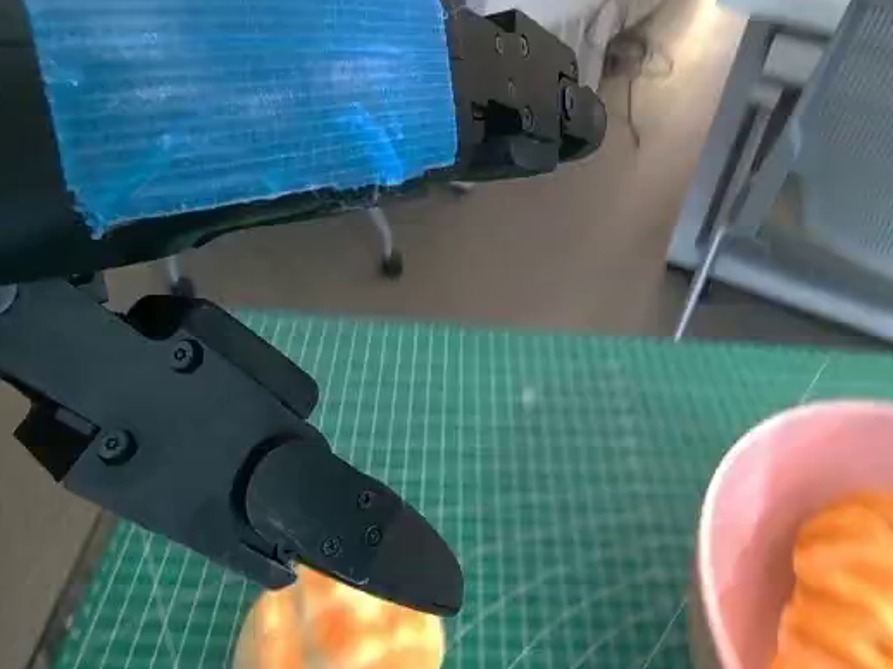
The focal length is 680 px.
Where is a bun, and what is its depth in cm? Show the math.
Position in the image: (342, 643)
Edge pixels: (242, 631), (443, 631)
Size in pixels = 443 − 242 = 201 px
Actual size ≈ 7.7 cm
Distance = focal length × actual size ÷ size in pixels = 680 × 7.7 ÷ 201 = 26.0 cm
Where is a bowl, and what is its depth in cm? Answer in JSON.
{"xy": [735, 542], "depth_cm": 28.5}
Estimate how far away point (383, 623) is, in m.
0.249
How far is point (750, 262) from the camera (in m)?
1.381
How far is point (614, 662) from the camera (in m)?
0.295
